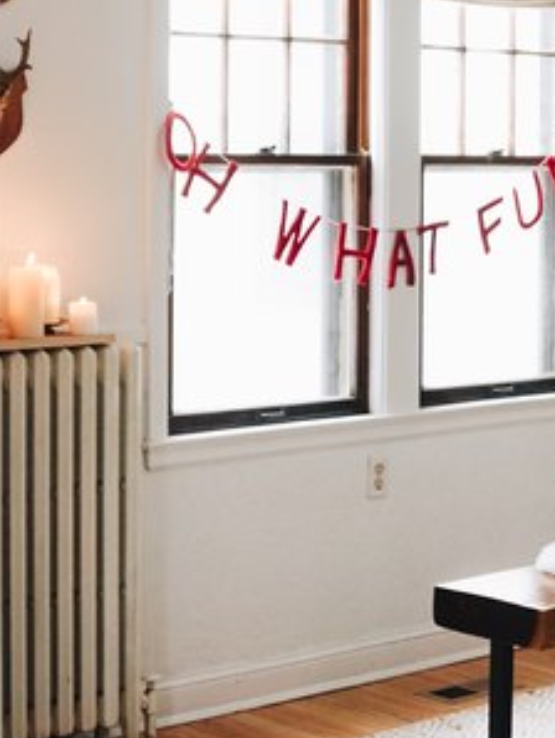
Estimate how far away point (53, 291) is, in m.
4.84
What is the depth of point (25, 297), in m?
4.77
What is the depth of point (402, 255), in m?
5.81
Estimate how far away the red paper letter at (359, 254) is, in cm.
574.6
